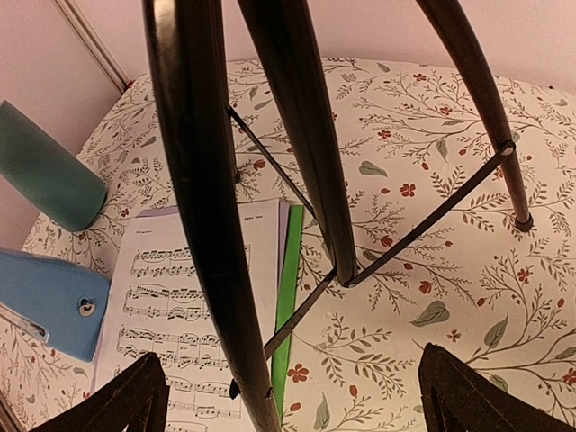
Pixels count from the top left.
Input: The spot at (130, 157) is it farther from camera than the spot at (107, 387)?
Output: yes
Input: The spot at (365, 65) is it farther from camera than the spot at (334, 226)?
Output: yes
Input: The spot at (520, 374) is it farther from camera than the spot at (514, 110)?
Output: no
